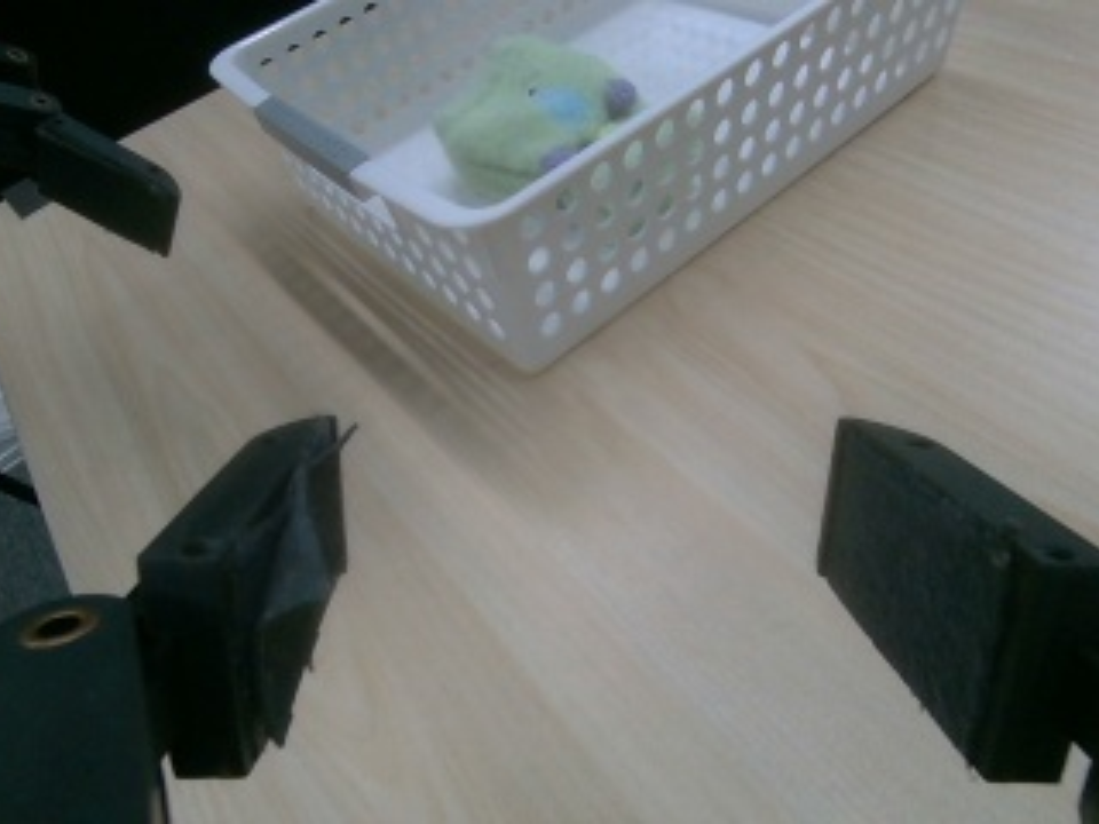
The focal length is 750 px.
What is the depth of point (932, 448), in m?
0.087
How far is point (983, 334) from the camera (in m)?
0.250
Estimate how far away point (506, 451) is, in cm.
26.7
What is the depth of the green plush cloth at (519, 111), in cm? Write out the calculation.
Physical span ~ 7.4 cm
Edges: (455, 161), (591, 56)
Span in pixels = sqrt((591 - 455)**2 + (161 - 56)**2) = 172 px
Depth = focal length * physical span / span in pixels = 750 * 7.4 / 172 = 32.3 cm
